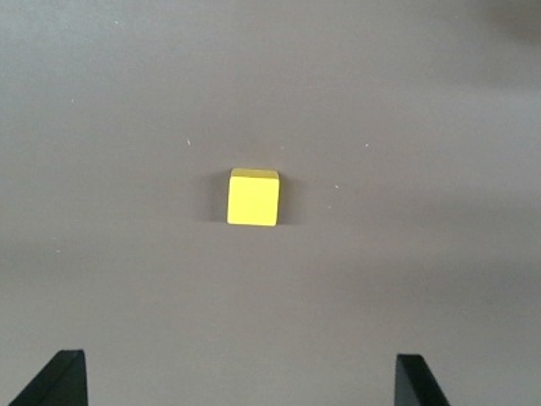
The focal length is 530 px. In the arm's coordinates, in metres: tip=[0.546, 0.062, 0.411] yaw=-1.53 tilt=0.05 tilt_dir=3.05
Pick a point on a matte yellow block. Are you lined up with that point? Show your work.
Matte yellow block: pixel (254, 188)
Spot straight below the gripper: (268, 173)
Gap right in the picture ≈ -0.013 m
Gap up in the picture ≈ -0.011 m
Picture right, in the arm's axes = (cos(yaw), sin(yaw)) = (cos(-1.53), sin(-1.53)) = (0.041, -0.999)
Picture up, in the arm's axes = (-sin(yaw), cos(yaw)) = (0.999, 0.041)
Move = gap right × picture right + gap up × picture up = -0.013 × (0.041, -0.999) + (-0.011) × (0.999, 0.041) = (-0.012, 0.013) m
New position = tip + move = (0.546, 0.062) + (-0.012, 0.013) = (0.534, 0.075) m
Length of the move = √((-0.012)² + 0.013²) = 0.018 m
Lined up (within 0.02 m)? 0.018 < 0.02, so yes
